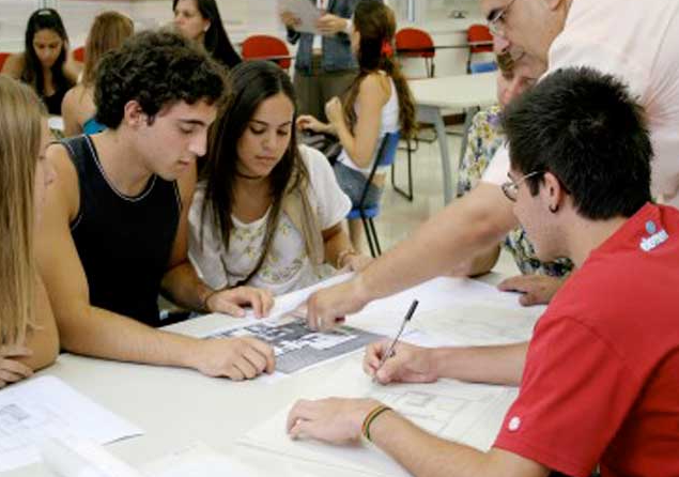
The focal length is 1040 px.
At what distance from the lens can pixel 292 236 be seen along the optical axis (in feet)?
8.94

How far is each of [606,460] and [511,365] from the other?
382 millimetres

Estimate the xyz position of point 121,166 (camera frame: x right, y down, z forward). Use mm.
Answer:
(-481, -159, 2277)

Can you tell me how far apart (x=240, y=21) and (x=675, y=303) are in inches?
282

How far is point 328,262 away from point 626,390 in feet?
5.05

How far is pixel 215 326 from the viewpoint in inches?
86.1

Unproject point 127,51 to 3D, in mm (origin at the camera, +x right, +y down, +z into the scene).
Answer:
(-472, -416, 2301)

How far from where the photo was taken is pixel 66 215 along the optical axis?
215 cm

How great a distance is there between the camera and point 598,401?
1360mm

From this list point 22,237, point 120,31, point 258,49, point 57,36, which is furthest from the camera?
point 258,49

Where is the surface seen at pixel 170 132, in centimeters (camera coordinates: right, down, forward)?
(-37, -23, 226)

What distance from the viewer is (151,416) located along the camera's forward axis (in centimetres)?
170

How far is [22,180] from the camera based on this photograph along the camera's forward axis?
1.75 metres

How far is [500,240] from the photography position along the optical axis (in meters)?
2.19

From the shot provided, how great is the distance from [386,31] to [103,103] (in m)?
2.72

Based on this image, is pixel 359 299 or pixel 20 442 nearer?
pixel 20 442

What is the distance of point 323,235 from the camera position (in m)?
2.87

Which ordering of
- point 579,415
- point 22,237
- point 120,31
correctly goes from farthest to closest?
point 120,31, point 22,237, point 579,415

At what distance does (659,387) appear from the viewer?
1.40 metres

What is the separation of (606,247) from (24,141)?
38.1 inches

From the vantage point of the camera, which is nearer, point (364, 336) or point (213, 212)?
point (364, 336)

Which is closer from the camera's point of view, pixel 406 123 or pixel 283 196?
pixel 283 196

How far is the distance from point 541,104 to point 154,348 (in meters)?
0.86
